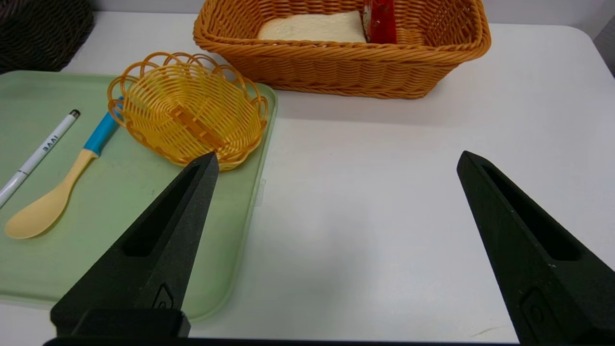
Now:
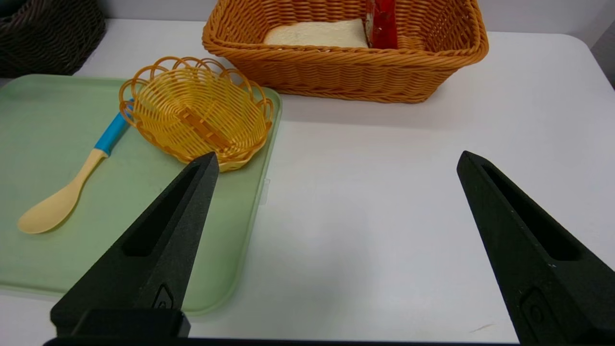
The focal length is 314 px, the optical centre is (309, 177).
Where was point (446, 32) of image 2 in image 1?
[446, 25]
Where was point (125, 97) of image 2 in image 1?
[114, 95]
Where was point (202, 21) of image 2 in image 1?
[194, 14]
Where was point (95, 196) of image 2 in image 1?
[85, 199]
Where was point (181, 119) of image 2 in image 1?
[173, 117]
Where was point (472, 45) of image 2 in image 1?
[473, 39]
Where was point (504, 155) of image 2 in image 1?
[505, 152]
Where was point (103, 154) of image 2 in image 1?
[92, 155]
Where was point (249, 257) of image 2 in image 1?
[245, 261]
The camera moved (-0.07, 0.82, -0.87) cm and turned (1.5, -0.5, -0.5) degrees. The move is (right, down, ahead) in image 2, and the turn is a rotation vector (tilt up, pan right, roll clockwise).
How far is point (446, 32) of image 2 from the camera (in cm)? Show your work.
In image 1: (446, 25)
Lens distortion: small
Without the rotation = (446, 25) rotated by (-1.5, 0.5, 0.5) degrees = (449, 36)
Parallax in y = 36 − 32 = 4 px, too small to triangulate
Estimated depth ≈ 37.5 cm
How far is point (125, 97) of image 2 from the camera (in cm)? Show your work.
In image 1: (114, 95)
Lens distortion: small
Without the rotation = (114, 95) rotated by (-1.5, 0.5, 0.5) degrees = (120, 102)
Parallax in x = 120 − 125 = -5 px, too small to triangulate
Estimated depth ≈ 37.4 cm
